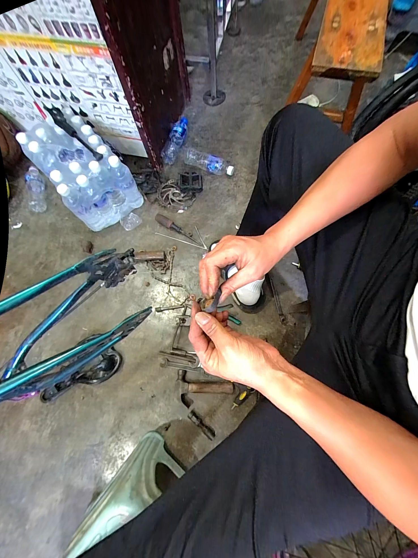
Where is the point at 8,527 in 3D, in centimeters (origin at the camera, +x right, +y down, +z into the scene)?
(-55.4, 68.5, 62.3)

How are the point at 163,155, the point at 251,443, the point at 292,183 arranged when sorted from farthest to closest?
the point at 163,155, the point at 292,183, the point at 251,443

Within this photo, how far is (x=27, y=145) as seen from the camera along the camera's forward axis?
0.76 m

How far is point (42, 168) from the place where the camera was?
31.63 inches

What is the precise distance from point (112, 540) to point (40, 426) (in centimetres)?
43.9

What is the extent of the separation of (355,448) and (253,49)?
5.400 ft

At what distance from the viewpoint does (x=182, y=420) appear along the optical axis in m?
0.68

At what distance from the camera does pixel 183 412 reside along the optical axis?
678 mm

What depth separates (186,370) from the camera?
2.324 feet

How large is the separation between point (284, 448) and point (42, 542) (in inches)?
30.07

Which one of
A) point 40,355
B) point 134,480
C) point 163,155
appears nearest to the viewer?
point 134,480

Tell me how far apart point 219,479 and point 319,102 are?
1.43m

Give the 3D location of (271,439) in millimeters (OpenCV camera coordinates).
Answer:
(99, 255, 359)

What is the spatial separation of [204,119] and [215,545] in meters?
1.34

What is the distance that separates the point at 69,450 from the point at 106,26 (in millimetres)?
1117

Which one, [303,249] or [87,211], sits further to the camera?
[87,211]

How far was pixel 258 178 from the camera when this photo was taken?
0.51 meters

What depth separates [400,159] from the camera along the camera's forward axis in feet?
1.01

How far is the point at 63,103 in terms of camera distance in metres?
0.80

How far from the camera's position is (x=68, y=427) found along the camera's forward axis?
685mm

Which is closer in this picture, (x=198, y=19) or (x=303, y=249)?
(x=303, y=249)

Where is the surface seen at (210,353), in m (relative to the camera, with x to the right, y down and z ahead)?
(0.002, 0.102, 0.311)

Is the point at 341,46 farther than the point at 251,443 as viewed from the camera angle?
Yes
